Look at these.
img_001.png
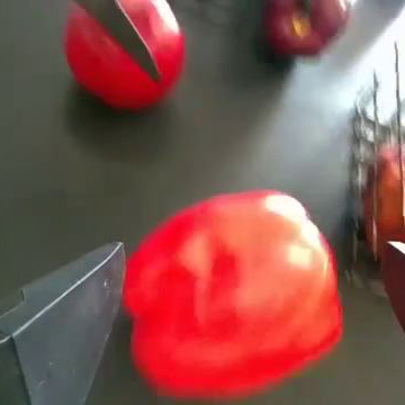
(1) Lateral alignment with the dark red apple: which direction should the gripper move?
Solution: right
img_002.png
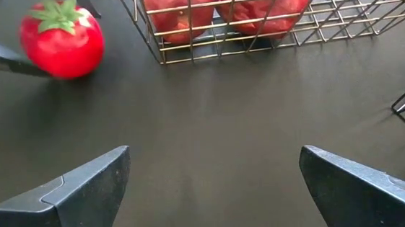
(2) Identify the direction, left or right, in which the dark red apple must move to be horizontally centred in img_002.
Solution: left
